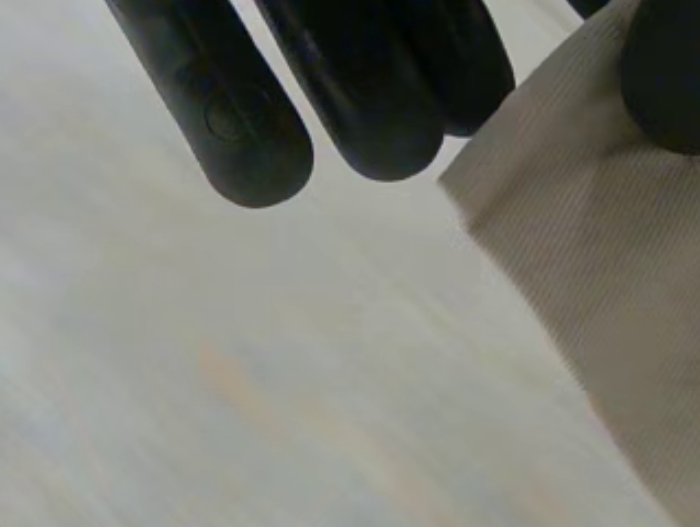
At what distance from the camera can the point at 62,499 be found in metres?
0.620

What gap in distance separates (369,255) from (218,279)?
10.9cm

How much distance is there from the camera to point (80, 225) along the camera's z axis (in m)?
0.655

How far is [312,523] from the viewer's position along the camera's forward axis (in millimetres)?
571

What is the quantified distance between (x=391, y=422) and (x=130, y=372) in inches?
7.35

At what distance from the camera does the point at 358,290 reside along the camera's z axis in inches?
23.29

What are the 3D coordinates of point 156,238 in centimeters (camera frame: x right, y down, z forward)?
(-13.5, -1.9, 64.1)

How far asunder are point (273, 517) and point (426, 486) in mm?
102

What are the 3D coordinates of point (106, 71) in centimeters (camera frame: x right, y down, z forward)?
(-18.4, -14.8, 68.1)

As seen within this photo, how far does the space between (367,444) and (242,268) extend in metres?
0.149

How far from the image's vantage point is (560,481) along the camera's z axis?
1.739 feet

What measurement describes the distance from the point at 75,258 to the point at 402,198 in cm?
23.9

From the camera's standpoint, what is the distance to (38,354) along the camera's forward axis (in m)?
0.644

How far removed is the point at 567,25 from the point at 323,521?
371mm

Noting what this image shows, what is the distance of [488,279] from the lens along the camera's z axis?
1.860ft

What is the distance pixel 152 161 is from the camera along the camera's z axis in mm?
655

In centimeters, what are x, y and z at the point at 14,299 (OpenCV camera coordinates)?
(-23.5, 2.4, 65.6)

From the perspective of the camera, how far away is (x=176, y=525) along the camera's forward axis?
59.6cm
